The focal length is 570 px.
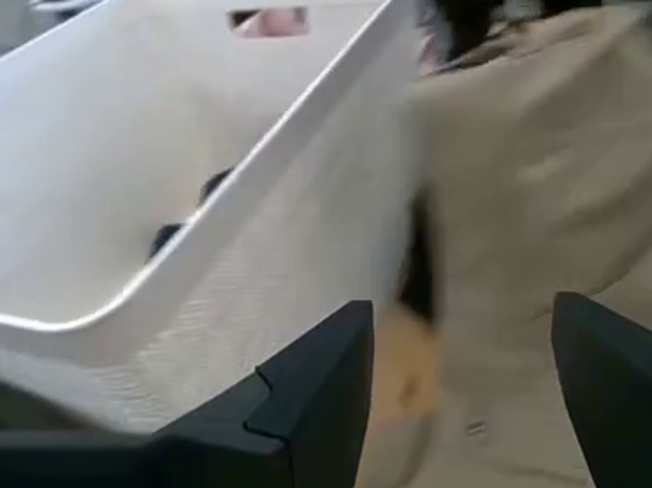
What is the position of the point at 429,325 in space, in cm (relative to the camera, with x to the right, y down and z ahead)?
(8.4, 6.5, 45.0)

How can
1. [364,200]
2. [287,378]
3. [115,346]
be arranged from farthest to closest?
[364,200] > [115,346] > [287,378]

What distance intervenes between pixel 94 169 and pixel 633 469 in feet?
1.776

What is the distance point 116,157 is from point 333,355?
0.528m

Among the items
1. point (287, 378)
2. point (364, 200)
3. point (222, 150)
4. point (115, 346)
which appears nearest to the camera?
point (287, 378)

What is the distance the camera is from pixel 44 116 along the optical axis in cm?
50.2

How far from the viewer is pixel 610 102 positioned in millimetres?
244

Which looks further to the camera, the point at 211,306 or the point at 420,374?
the point at 420,374

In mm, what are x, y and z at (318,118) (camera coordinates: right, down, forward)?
(-3, -70, 318)

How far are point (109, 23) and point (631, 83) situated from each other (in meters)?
0.473

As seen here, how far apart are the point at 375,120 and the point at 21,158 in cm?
28.6

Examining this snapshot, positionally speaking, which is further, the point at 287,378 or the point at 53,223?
the point at 53,223

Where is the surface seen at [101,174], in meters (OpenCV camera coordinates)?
(-0.202, -0.064, 0.552)

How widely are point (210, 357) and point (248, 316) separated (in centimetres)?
3.0

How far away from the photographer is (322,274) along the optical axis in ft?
1.174

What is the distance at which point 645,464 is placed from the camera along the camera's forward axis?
69 mm

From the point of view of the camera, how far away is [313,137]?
0.316 m

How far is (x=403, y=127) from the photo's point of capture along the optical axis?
456 millimetres

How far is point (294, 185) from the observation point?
307 mm

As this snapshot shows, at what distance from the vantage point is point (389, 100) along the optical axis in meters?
0.417

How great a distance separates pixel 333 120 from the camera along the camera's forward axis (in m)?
0.333

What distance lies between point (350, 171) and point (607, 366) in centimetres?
30.1
